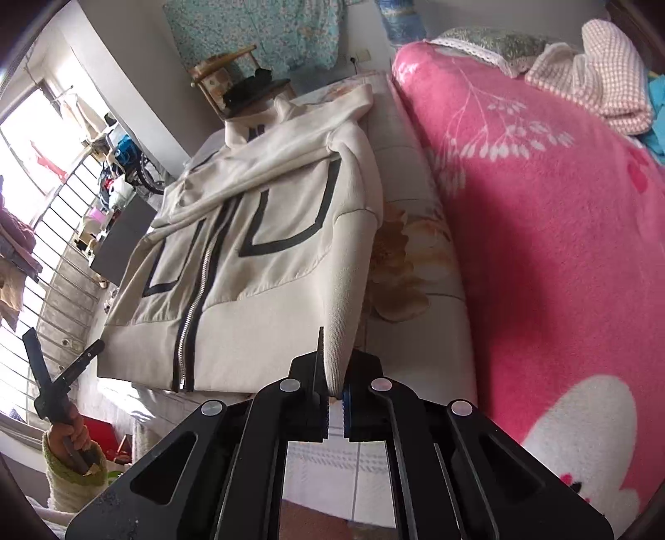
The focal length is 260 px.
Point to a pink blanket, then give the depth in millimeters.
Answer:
[540, 208], 159 millimeters

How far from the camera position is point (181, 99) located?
4.118 feet

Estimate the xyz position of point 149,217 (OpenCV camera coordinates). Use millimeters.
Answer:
(-1195, -348, 1243)

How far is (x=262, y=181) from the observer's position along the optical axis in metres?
0.334

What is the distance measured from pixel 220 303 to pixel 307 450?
0.168 metres

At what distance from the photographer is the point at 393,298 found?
0.620 ft

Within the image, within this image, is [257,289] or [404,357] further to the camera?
[257,289]

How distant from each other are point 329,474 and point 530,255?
21.8 centimetres

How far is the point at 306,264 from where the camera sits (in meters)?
0.222

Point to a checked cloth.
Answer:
(603,83)

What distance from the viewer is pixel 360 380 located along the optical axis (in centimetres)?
8.9

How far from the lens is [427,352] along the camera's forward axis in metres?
0.160

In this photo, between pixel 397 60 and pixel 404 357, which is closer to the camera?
pixel 404 357

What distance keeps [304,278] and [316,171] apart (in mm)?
157

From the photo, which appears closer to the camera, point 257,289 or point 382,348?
point 382,348

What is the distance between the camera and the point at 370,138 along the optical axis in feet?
1.017

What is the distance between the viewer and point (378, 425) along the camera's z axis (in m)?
0.069

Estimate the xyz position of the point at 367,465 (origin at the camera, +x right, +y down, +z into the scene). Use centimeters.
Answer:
(1.8, 12.9, 13.4)

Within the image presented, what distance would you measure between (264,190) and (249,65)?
183.0cm
